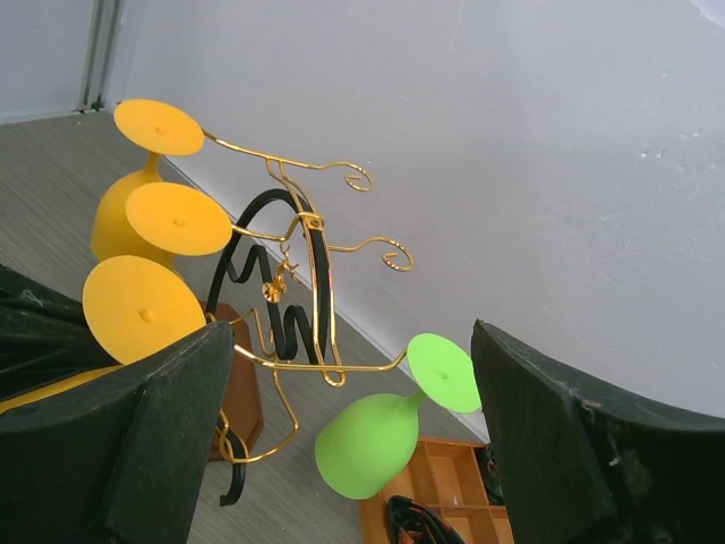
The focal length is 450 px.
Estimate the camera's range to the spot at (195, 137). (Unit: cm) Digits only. 41.1
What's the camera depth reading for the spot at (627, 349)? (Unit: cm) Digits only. 59.5
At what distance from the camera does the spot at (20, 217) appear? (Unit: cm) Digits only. 55.9
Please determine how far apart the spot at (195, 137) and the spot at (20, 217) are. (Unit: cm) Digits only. 31.8
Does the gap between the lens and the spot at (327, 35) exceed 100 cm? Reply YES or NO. NO
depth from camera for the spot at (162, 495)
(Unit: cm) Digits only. 9.6
